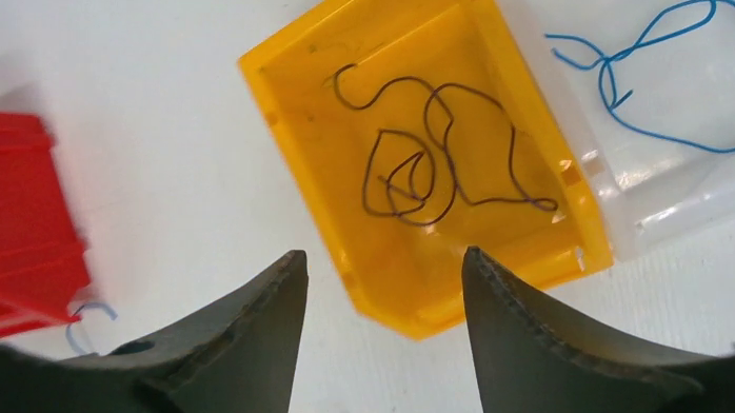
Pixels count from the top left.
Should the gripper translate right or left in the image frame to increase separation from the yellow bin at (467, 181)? left
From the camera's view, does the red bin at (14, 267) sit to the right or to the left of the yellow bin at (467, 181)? left
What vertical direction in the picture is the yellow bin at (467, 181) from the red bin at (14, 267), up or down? up
